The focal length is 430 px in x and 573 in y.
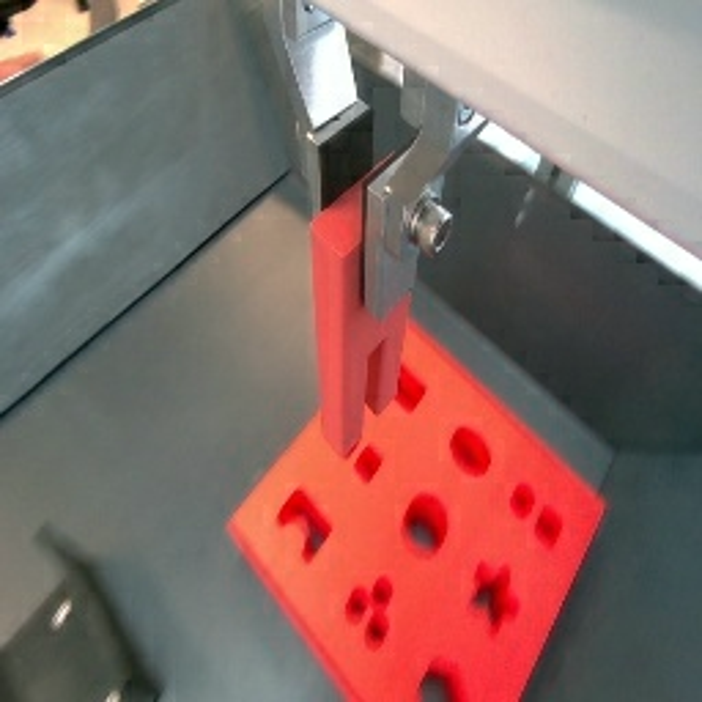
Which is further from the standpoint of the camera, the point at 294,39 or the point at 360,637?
the point at 360,637

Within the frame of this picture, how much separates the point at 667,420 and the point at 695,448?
0.087 feet

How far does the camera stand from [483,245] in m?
0.459

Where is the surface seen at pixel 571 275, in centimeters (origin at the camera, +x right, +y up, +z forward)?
(21.9, 5.4, 40.7)

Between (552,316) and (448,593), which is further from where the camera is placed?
(552,316)

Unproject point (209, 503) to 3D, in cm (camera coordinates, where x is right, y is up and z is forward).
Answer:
(-13.0, -11.2, 41.7)

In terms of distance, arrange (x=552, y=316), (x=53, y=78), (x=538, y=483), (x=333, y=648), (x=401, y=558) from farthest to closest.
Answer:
(x=53, y=78) → (x=552, y=316) → (x=538, y=483) → (x=401, y=558) → (x=333, y=648)

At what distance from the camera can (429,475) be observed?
37.8cm

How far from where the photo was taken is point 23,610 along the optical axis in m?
0.375

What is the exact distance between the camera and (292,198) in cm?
59.7

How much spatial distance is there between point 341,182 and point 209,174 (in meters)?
0.472

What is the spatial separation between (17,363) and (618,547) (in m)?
0.609

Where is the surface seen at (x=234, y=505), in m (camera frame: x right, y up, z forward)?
(-0.106, -0.113, 0.416)

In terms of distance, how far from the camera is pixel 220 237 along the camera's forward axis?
1.857 ft

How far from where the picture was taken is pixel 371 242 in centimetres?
12.2

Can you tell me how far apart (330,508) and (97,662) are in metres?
0.215

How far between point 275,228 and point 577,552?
0.437 meters

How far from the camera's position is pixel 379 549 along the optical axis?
350 mm

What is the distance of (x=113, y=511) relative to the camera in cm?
41.3

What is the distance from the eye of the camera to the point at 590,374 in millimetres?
428

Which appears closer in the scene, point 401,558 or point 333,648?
point 333,648

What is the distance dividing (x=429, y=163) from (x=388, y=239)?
0.060 ft

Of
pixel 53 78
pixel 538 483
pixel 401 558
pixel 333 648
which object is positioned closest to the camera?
pixel 333 648
